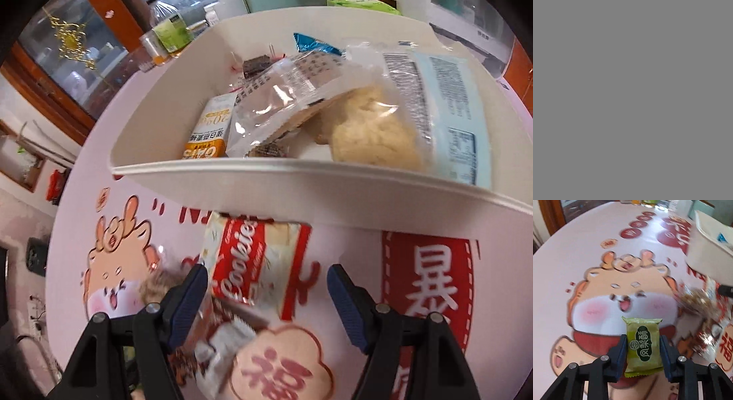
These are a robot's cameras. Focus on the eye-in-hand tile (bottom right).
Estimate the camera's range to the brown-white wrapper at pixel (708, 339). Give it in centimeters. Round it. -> 12 cm
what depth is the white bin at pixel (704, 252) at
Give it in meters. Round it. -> 0.14 m
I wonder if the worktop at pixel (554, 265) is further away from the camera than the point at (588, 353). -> Yes
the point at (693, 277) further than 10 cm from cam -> Yes
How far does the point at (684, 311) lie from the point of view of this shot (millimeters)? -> 150 mm
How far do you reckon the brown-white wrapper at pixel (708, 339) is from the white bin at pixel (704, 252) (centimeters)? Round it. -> 14 cm
